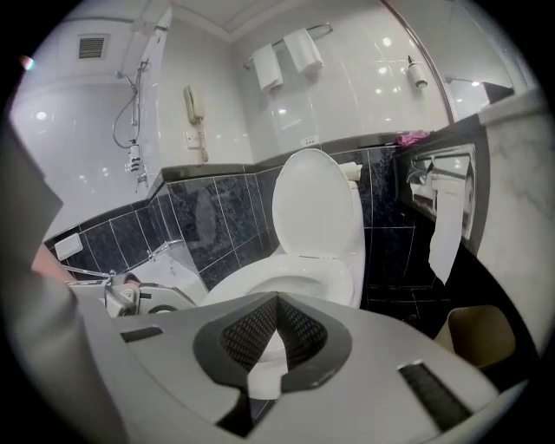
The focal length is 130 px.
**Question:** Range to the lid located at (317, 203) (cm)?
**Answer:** 50.2 cm

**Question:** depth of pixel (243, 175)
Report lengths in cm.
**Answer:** 76.5 cm

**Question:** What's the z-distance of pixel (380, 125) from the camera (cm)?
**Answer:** 42.5 cm

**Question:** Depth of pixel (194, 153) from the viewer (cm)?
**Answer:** 49.4 cm

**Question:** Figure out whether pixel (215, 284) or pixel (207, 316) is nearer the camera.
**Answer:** Pixel (207, 316)

